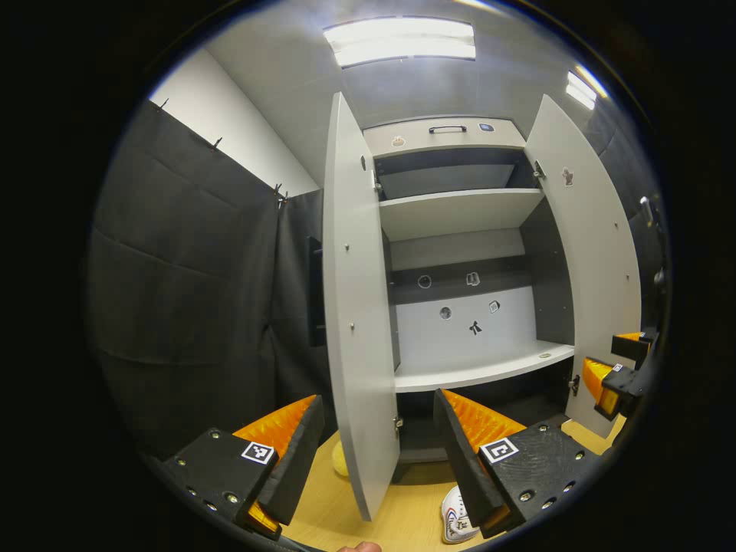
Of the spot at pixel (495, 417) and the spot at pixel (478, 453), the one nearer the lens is the spot at pixel (478, 453).
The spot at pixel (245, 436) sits 7.6 cm from the camera.
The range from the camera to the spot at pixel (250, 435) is 7.8 cm.
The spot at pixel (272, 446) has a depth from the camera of 7.3 cm.
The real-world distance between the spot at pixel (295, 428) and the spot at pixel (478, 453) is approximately 7.9 cm.
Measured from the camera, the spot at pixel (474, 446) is 6.8 cm away.
